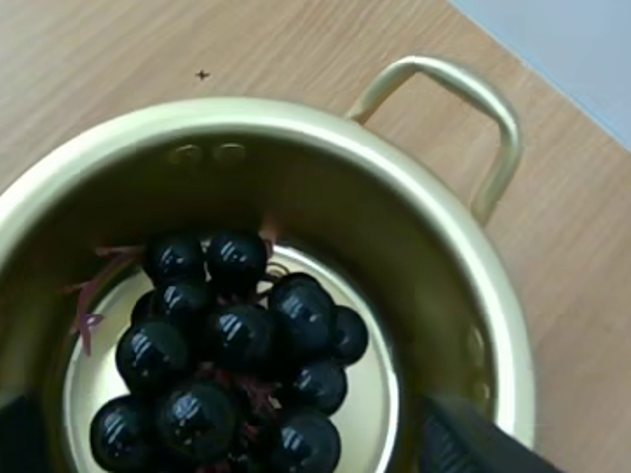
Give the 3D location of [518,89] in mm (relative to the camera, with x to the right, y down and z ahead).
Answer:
(93, -67, 311)

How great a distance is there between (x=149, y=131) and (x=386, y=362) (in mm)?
118

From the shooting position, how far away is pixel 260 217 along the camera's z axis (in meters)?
0.24

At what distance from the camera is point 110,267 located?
0.770 ft

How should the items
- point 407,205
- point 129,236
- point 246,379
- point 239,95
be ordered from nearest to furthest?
point 246,379, point 407,205, point 129,236, point 239,95

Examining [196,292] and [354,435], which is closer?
[196,292]

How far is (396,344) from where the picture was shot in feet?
0.80

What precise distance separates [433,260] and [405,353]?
4.7cm

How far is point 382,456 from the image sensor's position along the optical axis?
0.24m

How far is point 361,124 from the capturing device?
8.50 inches

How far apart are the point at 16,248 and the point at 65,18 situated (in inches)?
5.87

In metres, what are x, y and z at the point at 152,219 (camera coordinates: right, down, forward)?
(-0.055, -0.006, 0.227)

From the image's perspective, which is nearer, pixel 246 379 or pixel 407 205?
pixel 246 379

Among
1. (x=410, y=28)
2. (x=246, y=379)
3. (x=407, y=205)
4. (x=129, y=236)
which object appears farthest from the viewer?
(x=410, y=28)

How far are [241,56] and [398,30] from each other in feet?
0.24

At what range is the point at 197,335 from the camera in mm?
184

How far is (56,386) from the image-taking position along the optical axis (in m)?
0.23

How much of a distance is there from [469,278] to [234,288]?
68 millimetres

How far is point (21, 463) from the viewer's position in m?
0.11

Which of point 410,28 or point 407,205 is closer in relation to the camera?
point 407,205

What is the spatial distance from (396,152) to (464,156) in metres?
0.10

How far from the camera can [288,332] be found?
18.3 cm

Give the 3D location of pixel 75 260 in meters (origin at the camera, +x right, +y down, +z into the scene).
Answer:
(-0.077, 0.008, 0.215)
